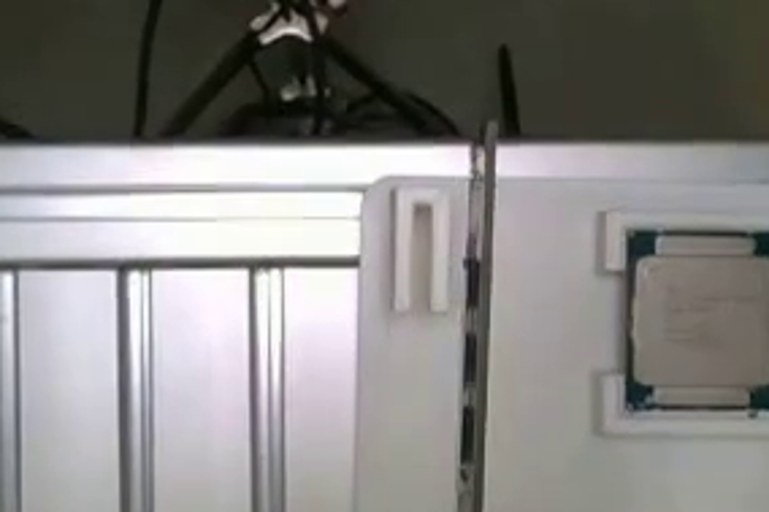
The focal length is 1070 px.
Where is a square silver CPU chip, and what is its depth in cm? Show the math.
Position in the image: (705, 288)
Edges: (701, 409), (704, 233)
Size in the image = √((704 − 701)² + (409 − 233)²) = 176 px
True size ≈ 5.1 cm
Distance = focal length × true size / size in the image = 1070 × 5.1 / 176 = 31.0 cm
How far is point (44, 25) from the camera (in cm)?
117.6
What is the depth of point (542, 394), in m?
0.315
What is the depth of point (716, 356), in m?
0.305
